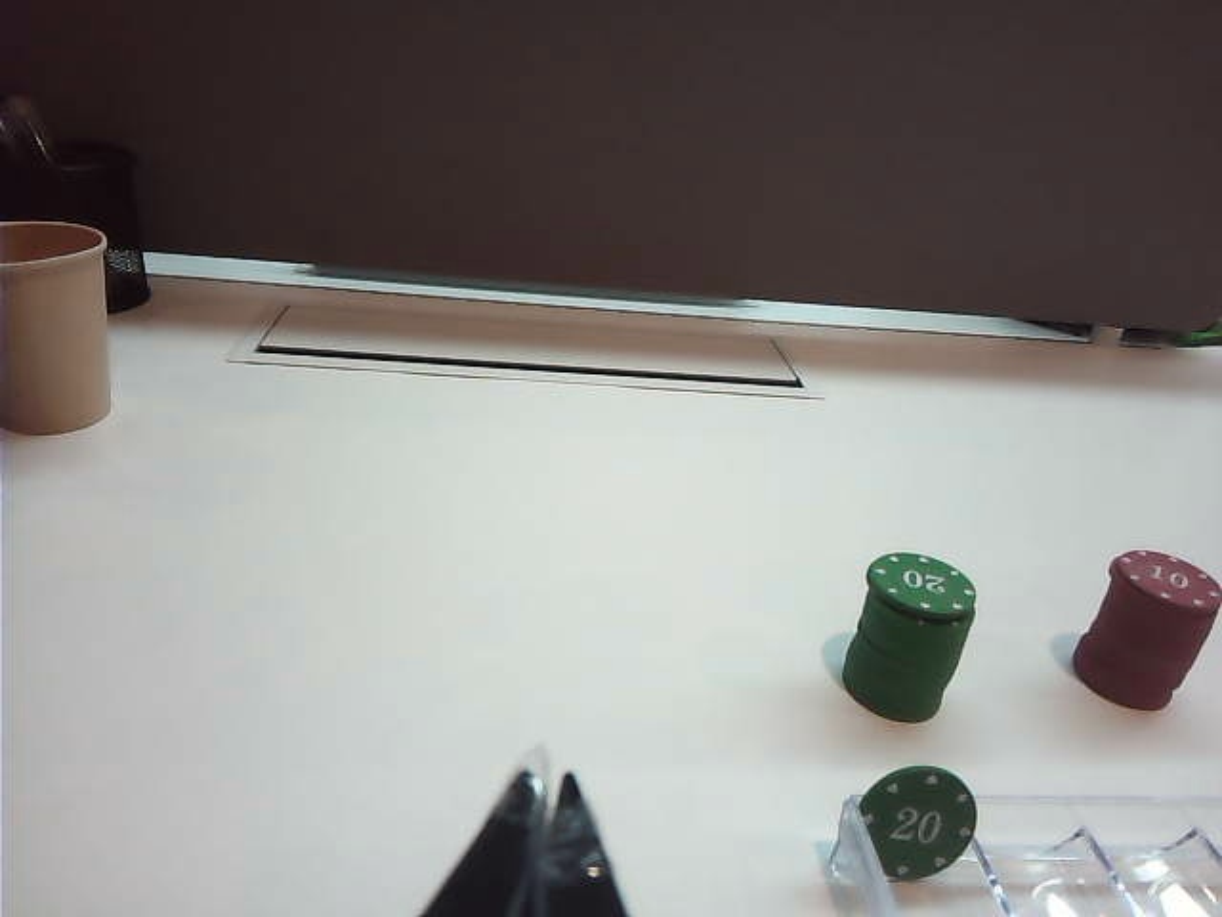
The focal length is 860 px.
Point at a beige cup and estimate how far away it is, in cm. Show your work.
Position in the image: (52, 325)
Edge pixels: (55, 222), (55, 434)
Size in the image = 434 - 222 = 212 px
Actual size: about 10.9 cm
Distance from the camera = focal length * actual size / size in the image = 860 * 10.9 / 212 = 44.2 cm
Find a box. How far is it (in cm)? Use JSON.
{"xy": [1068, 870], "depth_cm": 28.3}
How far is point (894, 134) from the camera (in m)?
0.653
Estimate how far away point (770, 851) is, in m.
0.277
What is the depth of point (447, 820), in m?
0.274
